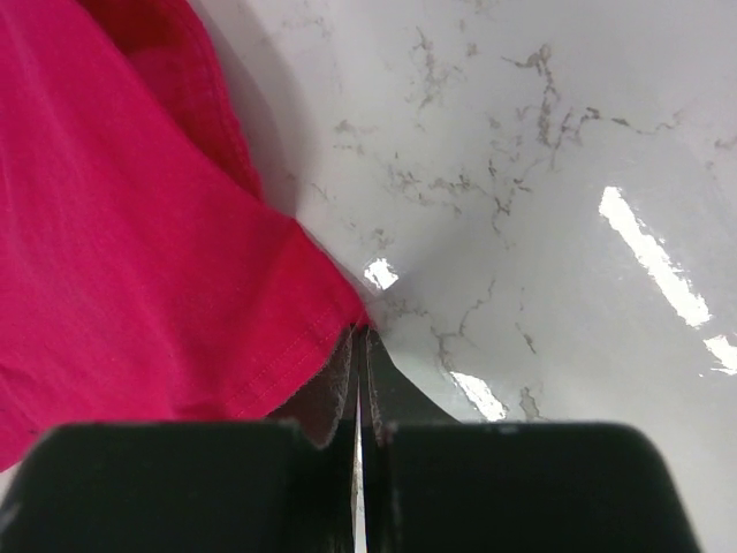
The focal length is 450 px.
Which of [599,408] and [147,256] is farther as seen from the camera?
[147,256]

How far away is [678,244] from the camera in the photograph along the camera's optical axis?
11.2 centimetres

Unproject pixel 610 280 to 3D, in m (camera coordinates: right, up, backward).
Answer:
(0.066, -0.001, -0.120)

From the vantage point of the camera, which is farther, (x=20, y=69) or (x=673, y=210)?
(x=20, y=69)

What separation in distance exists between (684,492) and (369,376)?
0.343 feet

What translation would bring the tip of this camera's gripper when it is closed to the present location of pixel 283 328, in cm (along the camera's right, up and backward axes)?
(-2.8, 0.2, -1.2)

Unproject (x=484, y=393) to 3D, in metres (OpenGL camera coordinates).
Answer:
(0.038, -0.037, -0.143)

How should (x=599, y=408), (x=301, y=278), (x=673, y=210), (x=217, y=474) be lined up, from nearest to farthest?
(x=217, y=474) → (x=673, y=210) → (x=599, y=408) → (x=301, y=278)

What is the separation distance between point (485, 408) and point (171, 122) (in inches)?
5.41

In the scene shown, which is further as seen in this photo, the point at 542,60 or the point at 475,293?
the point at 475,293

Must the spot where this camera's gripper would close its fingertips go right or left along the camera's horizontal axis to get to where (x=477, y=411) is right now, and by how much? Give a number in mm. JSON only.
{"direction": "right", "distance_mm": 38}

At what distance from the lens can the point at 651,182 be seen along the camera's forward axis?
110mm

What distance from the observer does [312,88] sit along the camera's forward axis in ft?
0.435

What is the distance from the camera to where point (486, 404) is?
14.4cm

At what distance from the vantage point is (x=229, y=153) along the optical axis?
0.476ft

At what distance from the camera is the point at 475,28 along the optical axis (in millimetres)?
113

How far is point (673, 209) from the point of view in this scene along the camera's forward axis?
11.0cm

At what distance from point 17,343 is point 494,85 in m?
0.231

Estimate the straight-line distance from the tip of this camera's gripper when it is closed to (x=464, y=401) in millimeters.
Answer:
39

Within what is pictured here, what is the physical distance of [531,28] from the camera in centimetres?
10.9

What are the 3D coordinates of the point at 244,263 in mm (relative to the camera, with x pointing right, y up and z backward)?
(-42, 5, -155)

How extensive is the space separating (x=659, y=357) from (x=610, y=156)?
0.185ft

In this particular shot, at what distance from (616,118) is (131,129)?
14.6cm

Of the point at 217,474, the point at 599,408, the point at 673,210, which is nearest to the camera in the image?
the point at 217,474

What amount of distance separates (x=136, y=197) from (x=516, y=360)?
13.7 centimetres

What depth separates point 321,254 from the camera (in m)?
0.149

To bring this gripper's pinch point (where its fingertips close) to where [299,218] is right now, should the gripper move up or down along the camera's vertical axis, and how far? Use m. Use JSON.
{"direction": "up", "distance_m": 0.040}
